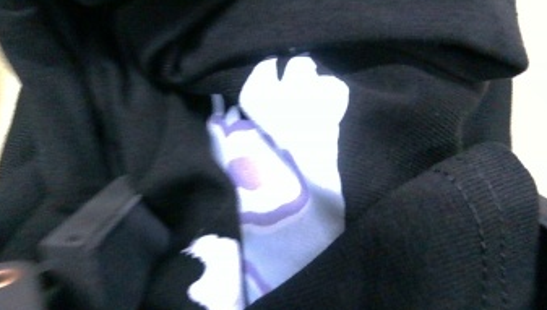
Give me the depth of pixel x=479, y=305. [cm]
4.9 cm
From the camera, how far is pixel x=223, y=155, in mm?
67 mm
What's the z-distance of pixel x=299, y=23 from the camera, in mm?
63 mm
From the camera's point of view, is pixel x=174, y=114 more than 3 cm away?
yes
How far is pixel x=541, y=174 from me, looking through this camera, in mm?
107 mm
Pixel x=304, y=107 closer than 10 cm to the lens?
yes
